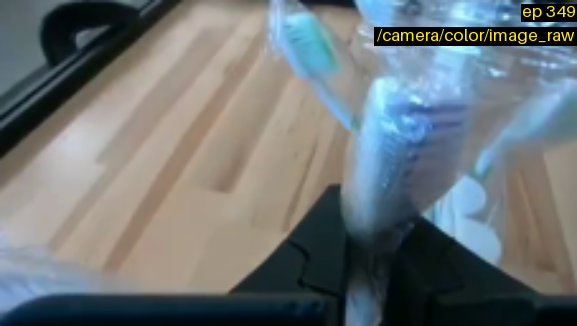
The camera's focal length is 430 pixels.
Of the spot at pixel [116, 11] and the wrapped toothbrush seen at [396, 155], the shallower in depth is the wrapped toothbrush seen at [396, 155].
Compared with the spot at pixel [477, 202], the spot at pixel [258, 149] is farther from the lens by 17.8 centimetres.
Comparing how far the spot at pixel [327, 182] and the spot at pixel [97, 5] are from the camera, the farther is the spot at pixel [97, 5].
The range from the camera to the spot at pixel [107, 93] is 41.1 centimetres.
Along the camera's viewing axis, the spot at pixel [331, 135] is 35.9 centimetres out.
